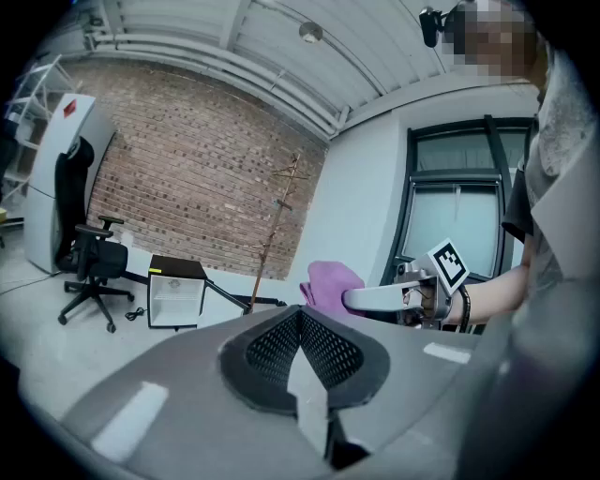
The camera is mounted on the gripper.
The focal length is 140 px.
[request] Give me the depth of the fridge located at (172, 289). Roughly is fine. Reply in plain English.
[reply] It's 0.9 meters away.
[request] Which sits further from the lens, point (369, 235) or point (262, 212)? Reply in plain English.
[reply] Point (262, 212) is more distant.
[request] i need the depth for point (275, 273)
Roughly is fine. Reply in plain English.
[reply] It's roughly 1.8 meters from the lens.
[request] Quick one: depth of point (266, 235)? Roughly is fine. Reply in plain English.
[reply] It's roughly 1.7 meters from the lens.
